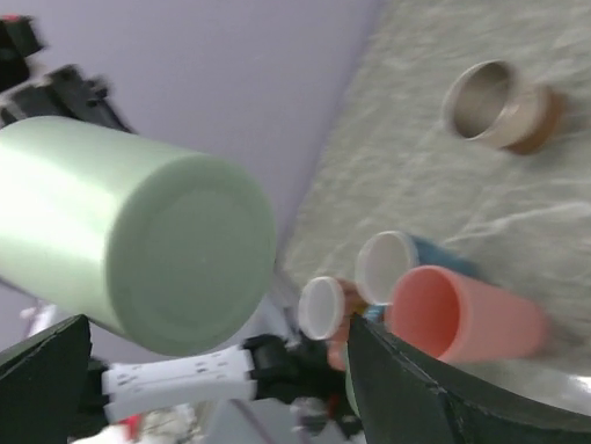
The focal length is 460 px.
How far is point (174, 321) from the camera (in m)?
0.13
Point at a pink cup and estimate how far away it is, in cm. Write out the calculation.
Pixel: (437, 325)
Edge pixels: (393, 296), (538, 348)
Size in pixels = √((538 - 393)² + (348 - 296)²) = 154 px
Actual size ≈ 13.9 cm
Depth = focal length · actual size / size in pixels = 460 · 13.9 / 154 = 41.5 cm
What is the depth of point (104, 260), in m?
0.12
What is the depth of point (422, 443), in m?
0.09
